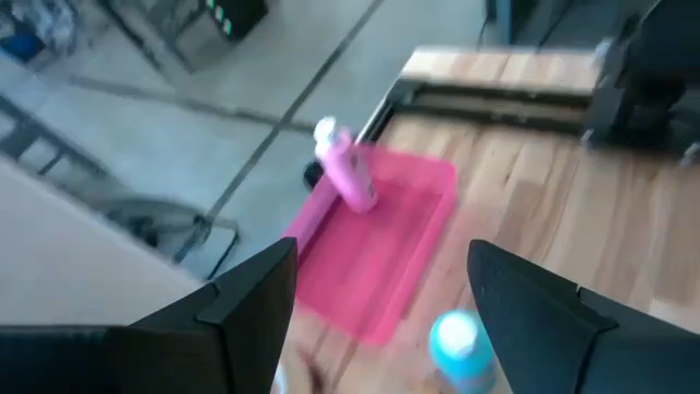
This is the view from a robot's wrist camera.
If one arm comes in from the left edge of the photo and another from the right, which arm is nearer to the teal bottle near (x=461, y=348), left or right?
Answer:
Right.
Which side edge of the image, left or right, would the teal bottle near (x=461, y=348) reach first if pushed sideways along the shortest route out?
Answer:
Right.
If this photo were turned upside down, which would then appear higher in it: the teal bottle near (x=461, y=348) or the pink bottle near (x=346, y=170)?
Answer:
The teal bottle.
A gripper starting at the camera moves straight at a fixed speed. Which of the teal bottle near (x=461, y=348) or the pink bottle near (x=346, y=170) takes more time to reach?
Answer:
The pink bottle.
